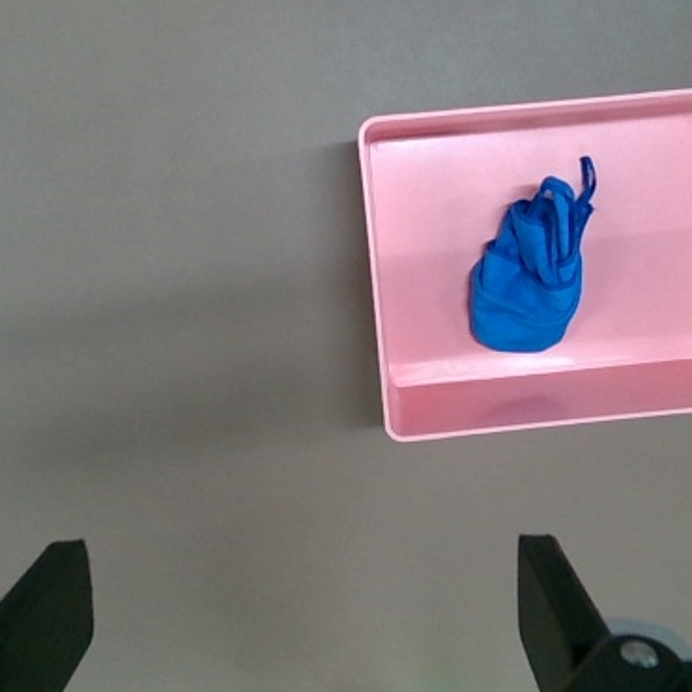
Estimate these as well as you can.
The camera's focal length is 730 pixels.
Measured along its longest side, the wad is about 0.142 metres.
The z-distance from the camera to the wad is 0.602 metres.
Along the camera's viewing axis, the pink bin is 0.627 metres out.
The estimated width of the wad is 0.076 metres.
